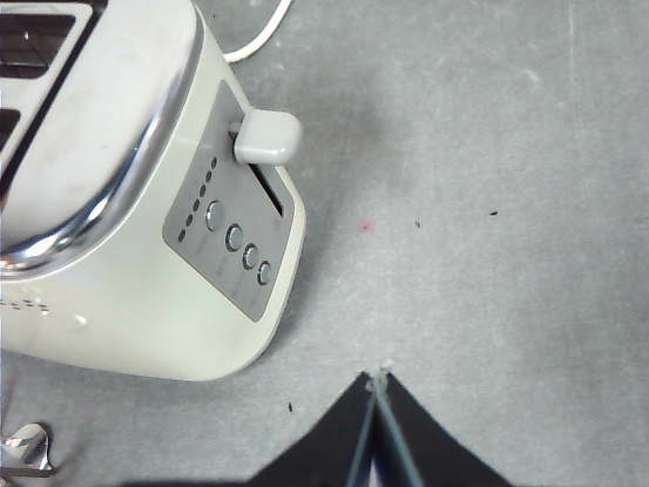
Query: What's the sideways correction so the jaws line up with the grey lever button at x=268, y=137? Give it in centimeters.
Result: Maybe 5.4 centimeters left.
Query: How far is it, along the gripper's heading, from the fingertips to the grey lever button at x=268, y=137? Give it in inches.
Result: Close to 5.4 inches.
